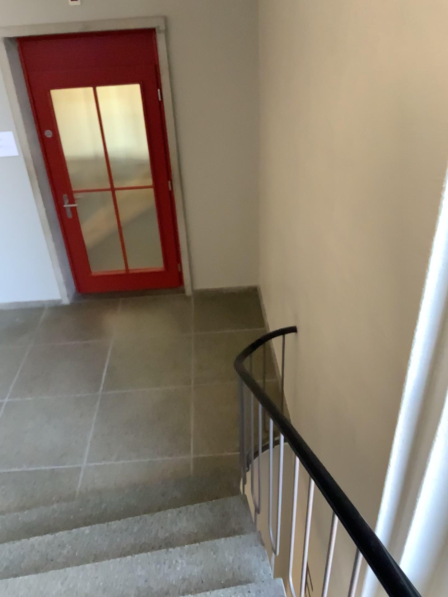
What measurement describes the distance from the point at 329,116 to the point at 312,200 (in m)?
0.49

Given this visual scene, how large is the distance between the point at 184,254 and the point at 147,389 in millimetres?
1450

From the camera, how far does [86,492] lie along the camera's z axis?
310cm

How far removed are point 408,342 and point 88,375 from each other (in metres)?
3.27

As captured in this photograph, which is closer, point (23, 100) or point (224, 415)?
point (224, 415)

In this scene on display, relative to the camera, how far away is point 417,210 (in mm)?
1165

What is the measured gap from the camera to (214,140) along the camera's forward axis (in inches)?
167

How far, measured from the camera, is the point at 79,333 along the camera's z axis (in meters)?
4.58

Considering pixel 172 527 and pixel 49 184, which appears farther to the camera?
pixel 49 184

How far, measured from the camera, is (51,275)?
4.77 metres

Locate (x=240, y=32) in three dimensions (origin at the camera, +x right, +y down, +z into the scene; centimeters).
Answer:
(13, -199, 384)

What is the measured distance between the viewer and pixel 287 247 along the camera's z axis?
319 centimetres

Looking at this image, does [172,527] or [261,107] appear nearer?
[172,527]

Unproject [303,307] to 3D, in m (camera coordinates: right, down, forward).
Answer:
(0.44, 0.09, 2.76)

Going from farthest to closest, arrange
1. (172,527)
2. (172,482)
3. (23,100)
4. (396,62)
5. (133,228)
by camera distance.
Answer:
(133,228), (23,100), (172,482), (172,527), (396,62)

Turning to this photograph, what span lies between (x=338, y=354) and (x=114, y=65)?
3.16 m

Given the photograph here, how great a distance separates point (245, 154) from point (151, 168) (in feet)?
2.83

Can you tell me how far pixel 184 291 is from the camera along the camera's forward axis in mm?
4992

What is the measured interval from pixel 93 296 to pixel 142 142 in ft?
5.18

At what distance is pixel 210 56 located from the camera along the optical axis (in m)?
3.90

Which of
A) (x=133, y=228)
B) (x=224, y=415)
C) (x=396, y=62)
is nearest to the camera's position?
(x=396, y=62)

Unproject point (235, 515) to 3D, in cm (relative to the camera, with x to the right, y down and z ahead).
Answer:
(7, 120, 269)

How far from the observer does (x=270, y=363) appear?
3070 mm
